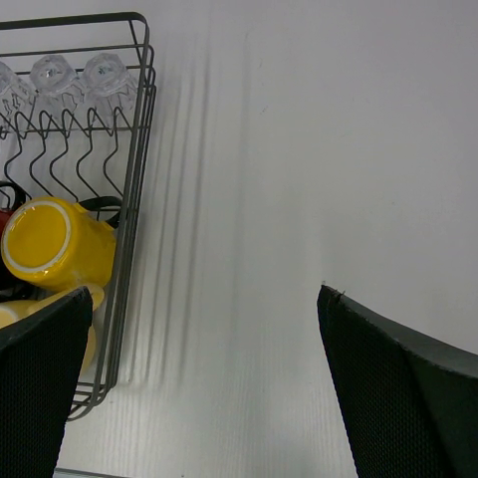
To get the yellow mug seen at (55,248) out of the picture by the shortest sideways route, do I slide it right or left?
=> left
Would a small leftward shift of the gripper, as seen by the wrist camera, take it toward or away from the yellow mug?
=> toward
